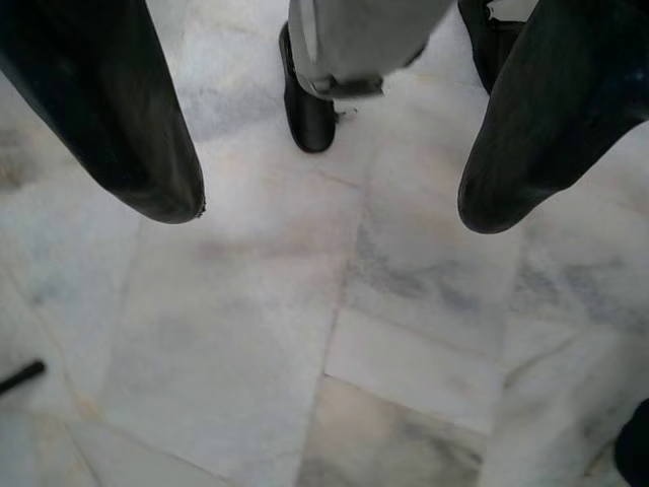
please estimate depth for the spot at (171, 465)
624 millimeters
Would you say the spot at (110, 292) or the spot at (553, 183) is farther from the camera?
the spot at (110, 292)
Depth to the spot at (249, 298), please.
619 millimeters
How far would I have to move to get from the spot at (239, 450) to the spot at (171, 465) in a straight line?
106 millimeters
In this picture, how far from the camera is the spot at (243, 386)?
625 millimeters
